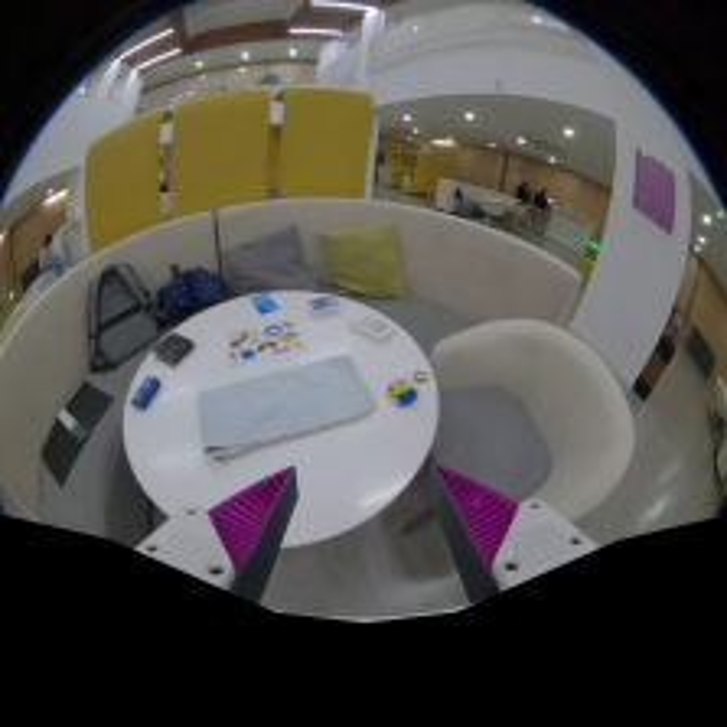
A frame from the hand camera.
### please estimate depth for the spot at (399, 533)
Give it in centimetres. No need to be exact.
approximately 103 cm

### Depth comparison between the spot at (135, 373) and the spot at (562, 467): which is farther?
the spot at (135, 373)

### How far away from the viewer does the spot at (340, 516) sit, in centimetres? No need to be exact.
approximately 44 cm

